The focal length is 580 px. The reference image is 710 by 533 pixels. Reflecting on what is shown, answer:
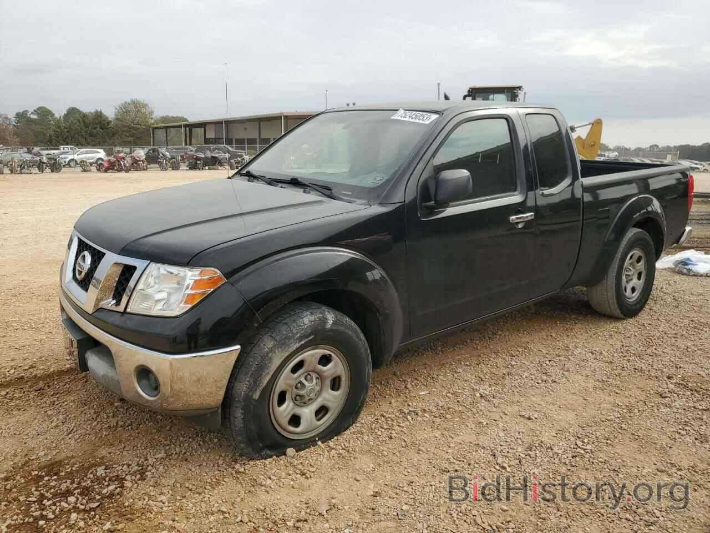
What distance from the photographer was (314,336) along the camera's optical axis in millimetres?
2828

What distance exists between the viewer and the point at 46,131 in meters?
76.7

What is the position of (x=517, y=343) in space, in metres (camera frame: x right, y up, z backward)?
(1.28, -0.61, -4.57)

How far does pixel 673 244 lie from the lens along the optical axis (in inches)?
219

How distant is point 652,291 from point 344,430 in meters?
4.22

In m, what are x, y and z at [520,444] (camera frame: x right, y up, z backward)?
(0.88, -0.95, -3.11)

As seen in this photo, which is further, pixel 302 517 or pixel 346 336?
pixel 346 336

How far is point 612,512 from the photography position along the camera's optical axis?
2574 millimetres

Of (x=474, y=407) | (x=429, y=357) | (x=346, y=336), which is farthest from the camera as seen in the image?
(x=429, y=357)

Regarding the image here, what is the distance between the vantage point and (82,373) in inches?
152

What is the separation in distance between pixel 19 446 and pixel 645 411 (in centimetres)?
353

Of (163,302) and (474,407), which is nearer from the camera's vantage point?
(163,302)

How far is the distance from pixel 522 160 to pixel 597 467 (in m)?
2.02

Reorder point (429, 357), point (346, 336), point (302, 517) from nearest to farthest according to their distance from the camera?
point (302, 517) < point (346, 336) < point (429, 357)

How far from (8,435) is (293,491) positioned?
1.67 metres

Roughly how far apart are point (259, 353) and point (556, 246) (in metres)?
2.44

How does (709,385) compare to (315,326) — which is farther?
(709,385)

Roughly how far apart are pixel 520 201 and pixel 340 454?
202 cm

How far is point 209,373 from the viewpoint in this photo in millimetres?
2596

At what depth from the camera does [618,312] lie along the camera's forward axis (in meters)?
4.98

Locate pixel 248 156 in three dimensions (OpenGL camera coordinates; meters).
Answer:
(-6.89, 7.15, -37.81)

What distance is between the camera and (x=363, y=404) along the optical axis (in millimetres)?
3205

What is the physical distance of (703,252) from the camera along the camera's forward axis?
26.1 feet
